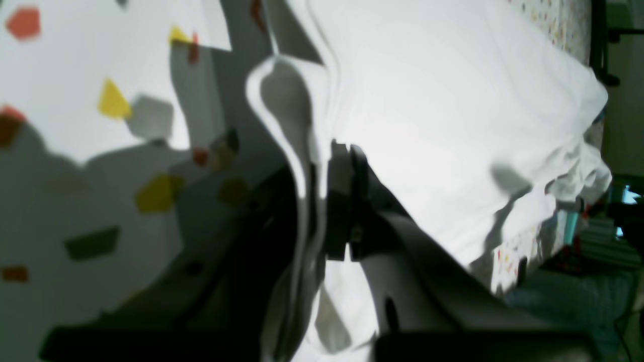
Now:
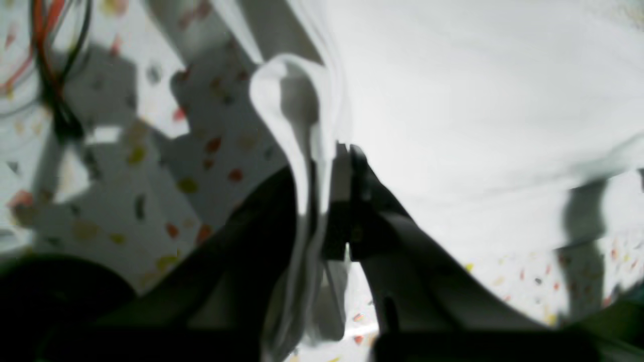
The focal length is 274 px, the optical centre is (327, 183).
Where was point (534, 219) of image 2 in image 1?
[473, 201]
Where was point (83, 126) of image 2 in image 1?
out of view
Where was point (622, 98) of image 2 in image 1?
[536, 94]
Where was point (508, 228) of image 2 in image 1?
[455, 209]
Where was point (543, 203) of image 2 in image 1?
[481, 185]
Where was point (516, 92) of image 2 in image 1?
[481, 51]
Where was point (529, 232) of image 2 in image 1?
[468, 215]
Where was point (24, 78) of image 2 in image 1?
out of view
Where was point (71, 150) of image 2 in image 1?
out of view
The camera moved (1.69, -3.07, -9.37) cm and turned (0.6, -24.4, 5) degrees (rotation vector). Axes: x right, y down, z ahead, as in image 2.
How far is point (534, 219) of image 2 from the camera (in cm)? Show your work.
Same point in image 1: (473, 201)
Lens distortion: small
With the camera's turn undone = (473, 201) rotated by (-0.6, 24.4, -5) degrees = (685, 187)
Parallax in x = 685 - 534 = 151 px
Pixels from centre = 685 - 327 = 358 px
Depth = (focal length × move right - pixels from centre × move ahead) / parallax = (274 × 1.69 - 358 × (-9.37)) / 151 = (463.06 - (-3354.46)) / 151 = 3817.52 / 151 = 25.3 cm
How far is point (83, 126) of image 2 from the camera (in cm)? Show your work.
Same point in image 1: out of view, so can't triangulate
Depth ≈ 15.7 cm
